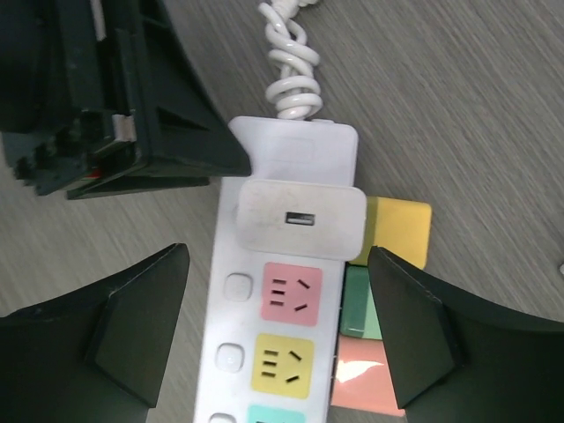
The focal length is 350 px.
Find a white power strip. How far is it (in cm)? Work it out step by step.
Location: (267, 361)
Opposite edges: (211, 265), (342, 281)
Span in pixels = sqrt((342 - 211)**2 + (281 - 265)**2) = 132 px
Actual span ~ 7.8 cm
Depth = focal length * actual span / span in pixels = 350 * 7.8 / 132 = 20.7 cm
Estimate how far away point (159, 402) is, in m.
0.24
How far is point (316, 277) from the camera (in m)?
0.20
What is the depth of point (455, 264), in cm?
21.9
